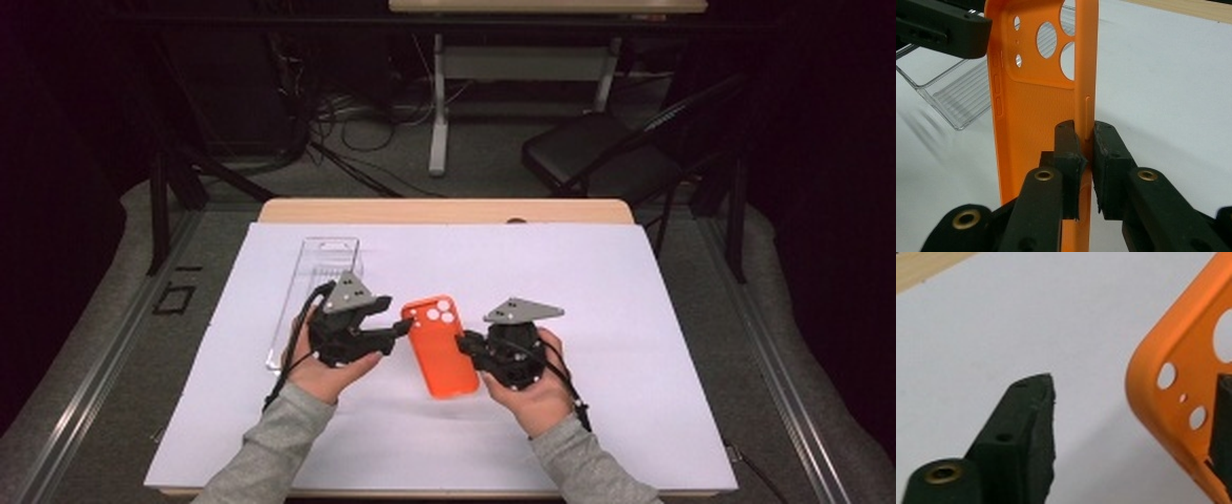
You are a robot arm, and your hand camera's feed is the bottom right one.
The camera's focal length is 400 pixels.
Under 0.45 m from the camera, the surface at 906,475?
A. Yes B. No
A
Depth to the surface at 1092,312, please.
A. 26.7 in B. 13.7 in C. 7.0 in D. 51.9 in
B
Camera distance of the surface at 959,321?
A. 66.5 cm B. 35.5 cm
B
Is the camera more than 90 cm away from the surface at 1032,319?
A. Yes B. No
B
